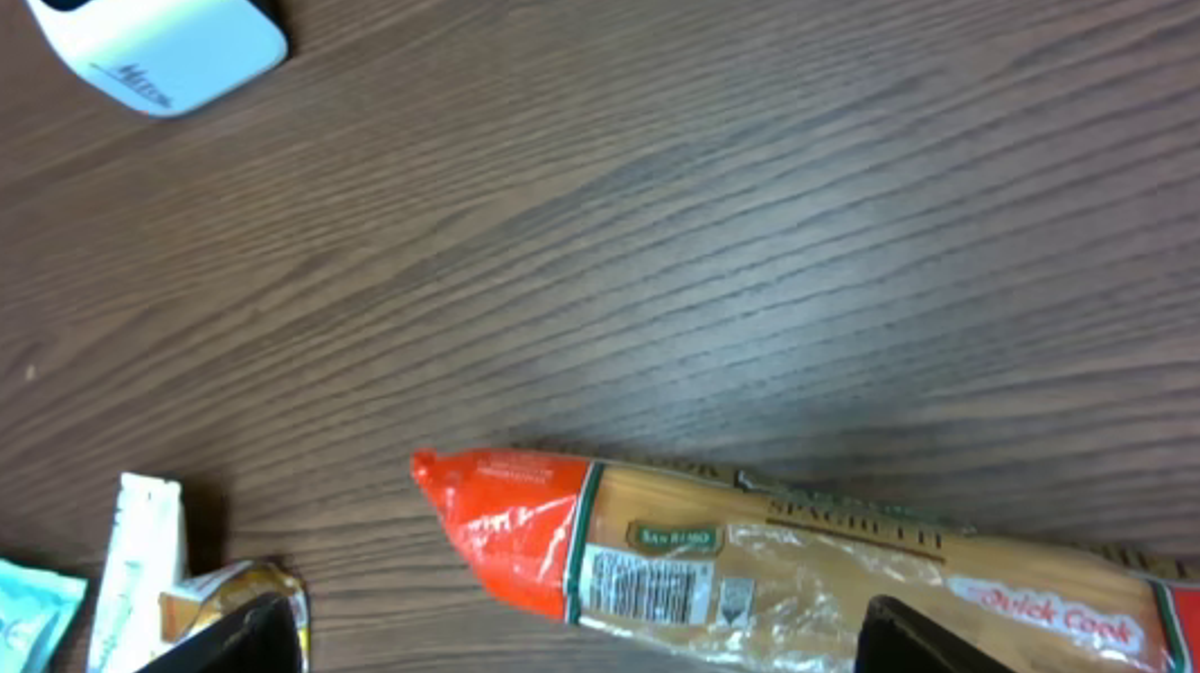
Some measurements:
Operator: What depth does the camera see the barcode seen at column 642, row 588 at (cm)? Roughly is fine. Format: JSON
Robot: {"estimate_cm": 24}
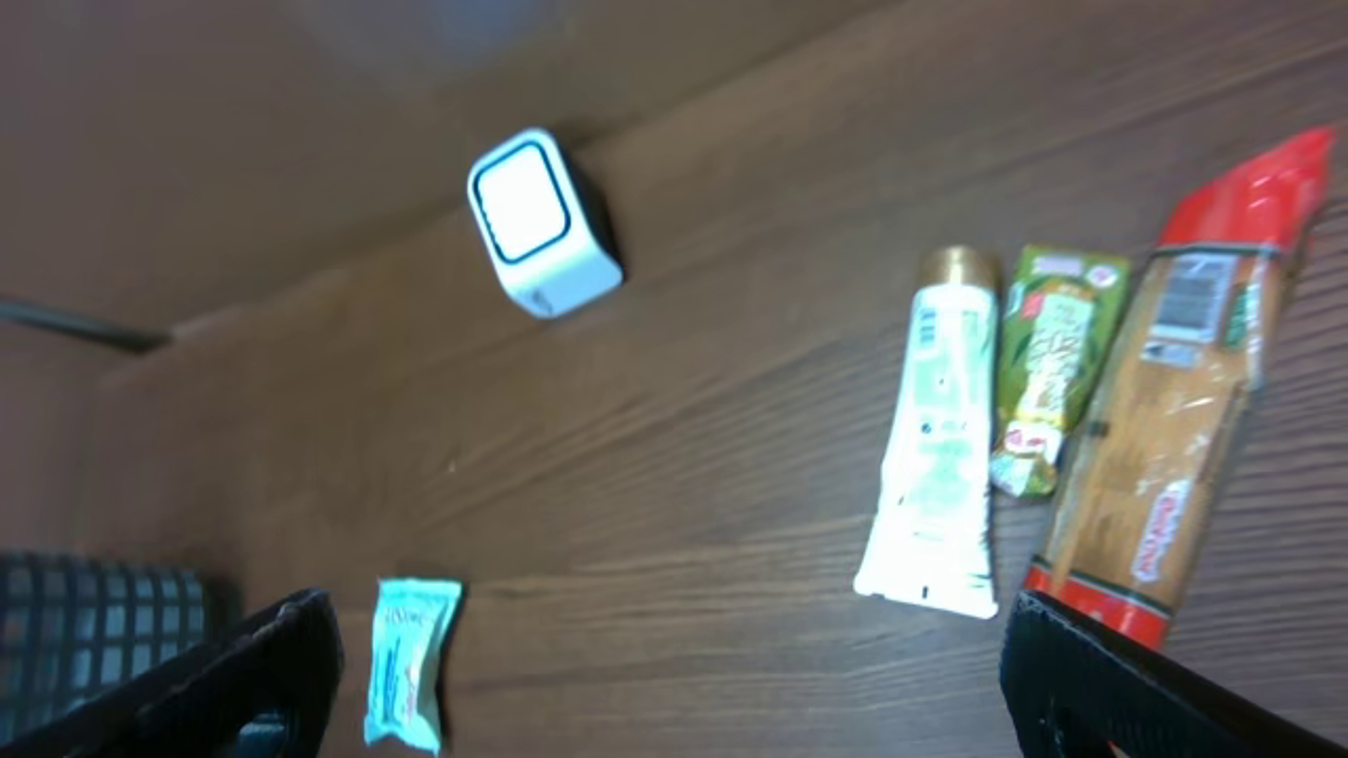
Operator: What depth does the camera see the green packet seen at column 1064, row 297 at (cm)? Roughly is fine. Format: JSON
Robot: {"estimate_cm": 37}
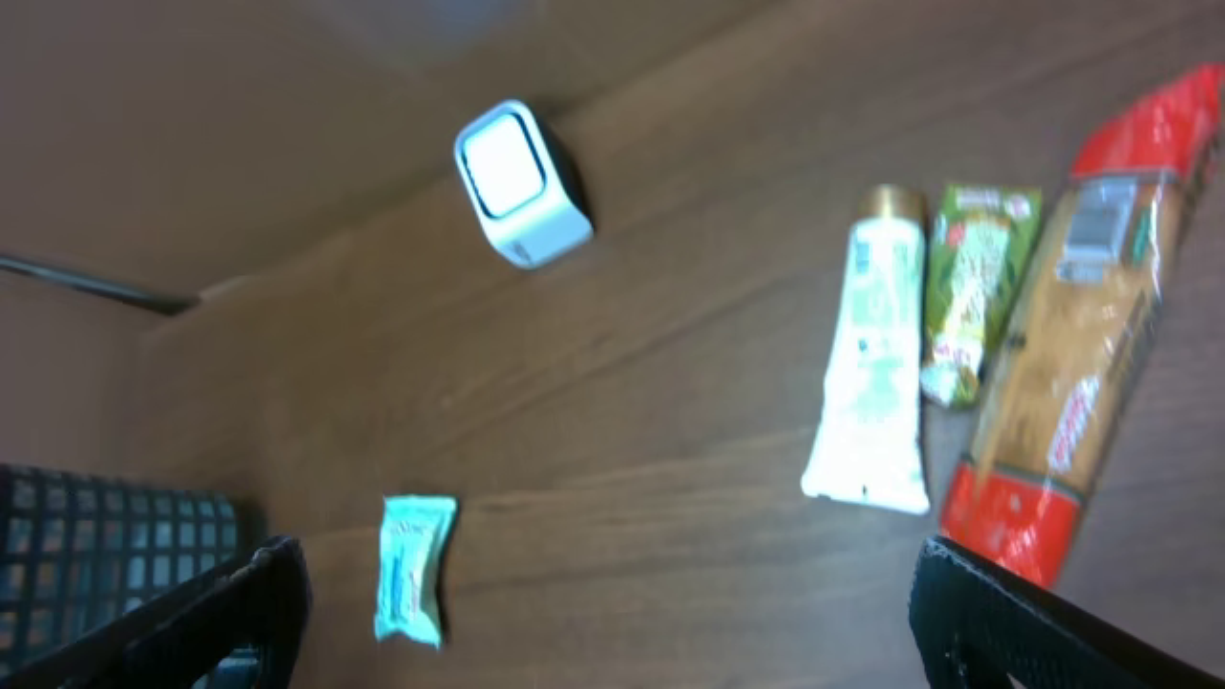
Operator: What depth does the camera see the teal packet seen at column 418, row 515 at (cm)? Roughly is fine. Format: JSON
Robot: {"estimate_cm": 58}
